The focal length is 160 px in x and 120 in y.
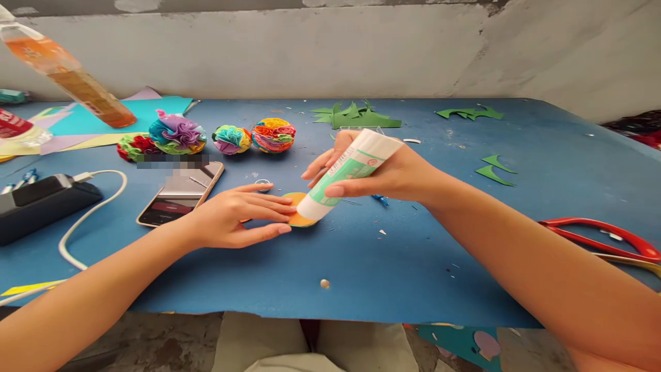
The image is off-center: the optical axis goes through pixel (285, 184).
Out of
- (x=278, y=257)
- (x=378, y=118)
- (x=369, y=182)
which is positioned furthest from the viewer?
(x=378, y=118)

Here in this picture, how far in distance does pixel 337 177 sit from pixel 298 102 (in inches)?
17.51

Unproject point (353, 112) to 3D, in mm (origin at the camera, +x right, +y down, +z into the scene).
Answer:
(158, -223, 382)

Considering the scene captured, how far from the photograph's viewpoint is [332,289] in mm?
187

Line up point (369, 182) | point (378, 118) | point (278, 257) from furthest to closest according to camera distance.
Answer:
point (378, 118) > point (278, 257) > point (369, 182)

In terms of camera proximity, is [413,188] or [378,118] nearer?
[413,188]

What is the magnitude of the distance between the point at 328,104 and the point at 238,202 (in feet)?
1.462

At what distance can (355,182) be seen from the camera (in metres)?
0.116

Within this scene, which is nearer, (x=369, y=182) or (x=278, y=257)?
(x=369, y=182)

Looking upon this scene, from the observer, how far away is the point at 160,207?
0.808 feet

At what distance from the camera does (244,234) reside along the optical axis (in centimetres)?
16.2

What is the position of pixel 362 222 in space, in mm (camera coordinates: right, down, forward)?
(109, 70, 233)

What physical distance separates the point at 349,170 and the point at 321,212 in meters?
0.064

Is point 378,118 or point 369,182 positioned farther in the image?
point 378,118

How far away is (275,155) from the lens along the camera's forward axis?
32.9cm

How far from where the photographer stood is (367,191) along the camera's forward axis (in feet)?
0.388

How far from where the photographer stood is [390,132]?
0.365m

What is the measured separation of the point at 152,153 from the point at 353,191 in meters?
0.381

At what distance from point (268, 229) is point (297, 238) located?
0.074 metres

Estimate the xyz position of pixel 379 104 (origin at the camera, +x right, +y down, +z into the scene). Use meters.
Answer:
(0.258, -0.293, 0.451)

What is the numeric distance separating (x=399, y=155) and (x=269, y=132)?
0.660 feet

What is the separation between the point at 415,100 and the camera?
468 mm

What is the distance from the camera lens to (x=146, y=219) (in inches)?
9.30
